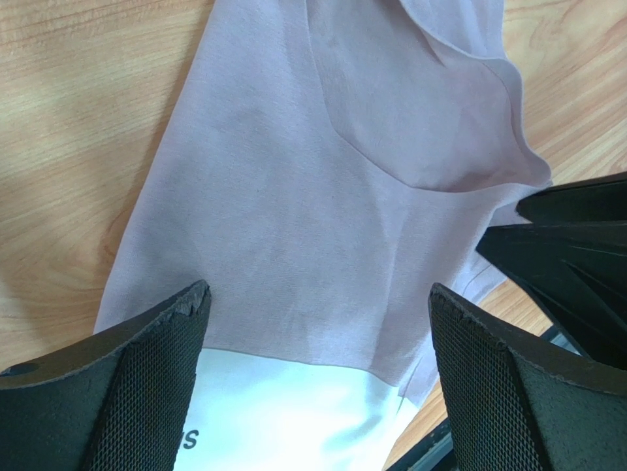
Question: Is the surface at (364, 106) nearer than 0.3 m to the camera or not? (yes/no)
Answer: Yes.

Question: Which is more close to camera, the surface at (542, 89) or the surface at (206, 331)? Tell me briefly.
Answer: The surface at (206, 331), it seems.

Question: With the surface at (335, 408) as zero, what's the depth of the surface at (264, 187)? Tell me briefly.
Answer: My estimate is -0.034 m.

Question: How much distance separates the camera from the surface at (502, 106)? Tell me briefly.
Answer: Roughly 0.196 m from the viewpoint.

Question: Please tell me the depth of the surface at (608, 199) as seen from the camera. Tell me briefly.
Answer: Estimated at 0.173 m.

